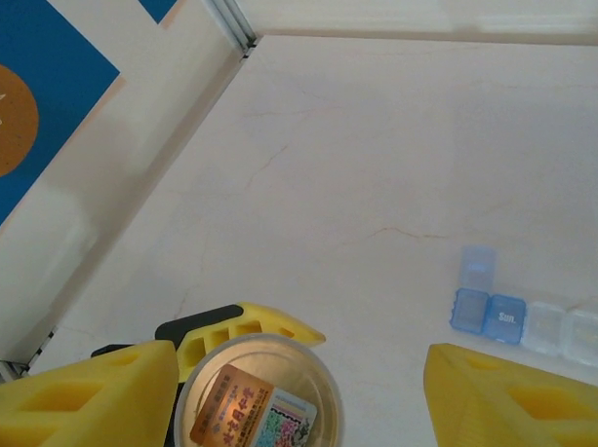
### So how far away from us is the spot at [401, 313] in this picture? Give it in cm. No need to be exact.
39 centimetres.

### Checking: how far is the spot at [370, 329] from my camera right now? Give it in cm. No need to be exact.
39 centimetres.

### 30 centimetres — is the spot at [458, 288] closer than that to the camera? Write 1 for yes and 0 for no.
0

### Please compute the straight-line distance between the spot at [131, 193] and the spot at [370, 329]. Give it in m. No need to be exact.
0.51 metres.

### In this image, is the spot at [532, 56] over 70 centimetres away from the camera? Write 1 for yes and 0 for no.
0

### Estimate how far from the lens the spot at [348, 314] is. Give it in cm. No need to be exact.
41 centimetres.

